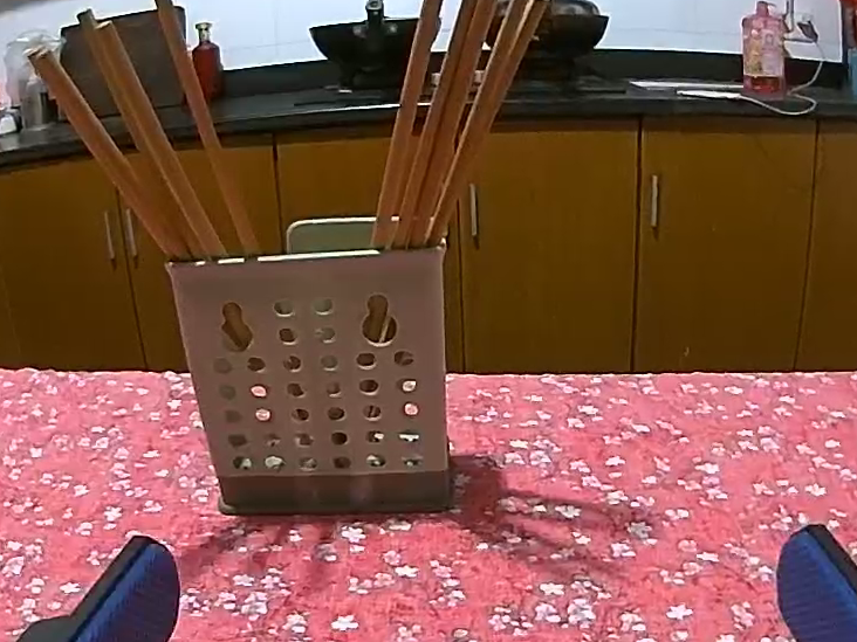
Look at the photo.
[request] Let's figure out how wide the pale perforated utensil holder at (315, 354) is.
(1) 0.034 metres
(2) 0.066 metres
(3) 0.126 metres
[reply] (3) 0.126 metres
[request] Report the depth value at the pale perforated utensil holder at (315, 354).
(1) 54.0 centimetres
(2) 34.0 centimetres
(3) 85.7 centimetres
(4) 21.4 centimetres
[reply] (2) 34.0 centimetres
